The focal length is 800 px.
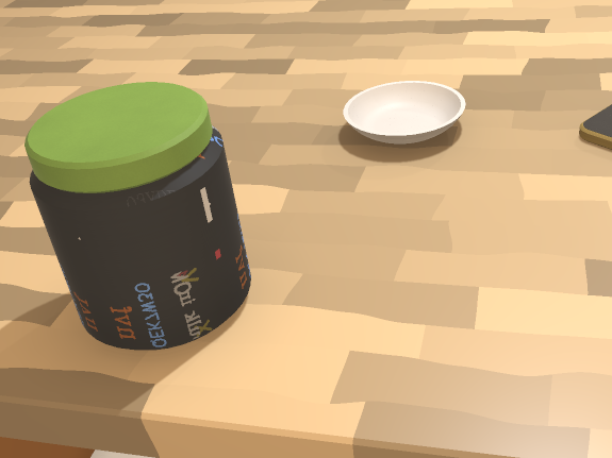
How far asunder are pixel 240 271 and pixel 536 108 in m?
0.263

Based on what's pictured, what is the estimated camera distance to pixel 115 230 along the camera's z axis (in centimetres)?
34.3

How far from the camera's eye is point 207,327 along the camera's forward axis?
385 millimetres

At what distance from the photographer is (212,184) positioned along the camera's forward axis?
36.0 centimetres

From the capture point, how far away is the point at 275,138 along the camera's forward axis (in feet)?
1.825

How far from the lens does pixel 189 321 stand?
378 millimetres

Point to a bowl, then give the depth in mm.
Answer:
(404, 111), 558 mm

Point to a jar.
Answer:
(141, 214)

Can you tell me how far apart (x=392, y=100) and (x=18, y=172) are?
263 mm

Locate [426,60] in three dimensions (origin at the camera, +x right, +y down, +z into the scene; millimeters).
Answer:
(95, -134, 636)

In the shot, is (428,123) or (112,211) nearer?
(112,211)

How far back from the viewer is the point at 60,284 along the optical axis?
1.460 feet

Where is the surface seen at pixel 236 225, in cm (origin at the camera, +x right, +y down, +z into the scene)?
(-3.3, -0.2, 39.0)

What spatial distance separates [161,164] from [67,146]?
0.043 meters

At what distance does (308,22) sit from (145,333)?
0.439m

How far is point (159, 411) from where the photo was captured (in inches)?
13.99

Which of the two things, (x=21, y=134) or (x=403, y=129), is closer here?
(x=403, y=129)

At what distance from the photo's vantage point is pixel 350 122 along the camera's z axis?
0.525 metres

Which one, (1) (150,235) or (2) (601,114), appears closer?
(1) (150,235)
